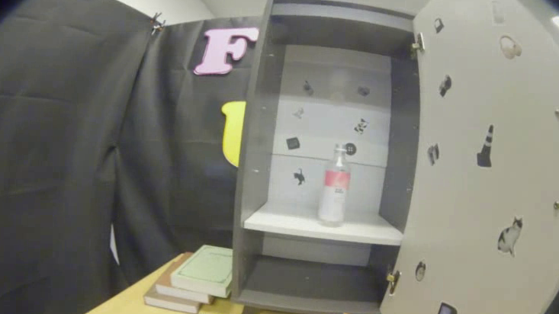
- Need depth of the surface at (208,111) from the camera. (Unit: cm) Leave out the unit.
= 27.4
- Estimate the distance from the camera to the surface at (133,159). (Unit: cm) Leave out the unit.
= 27.3
- Next, the distance between the surface at (151,143) and the surface at (133,159). (Unit: cm) Leave out the unit.
= 3.5
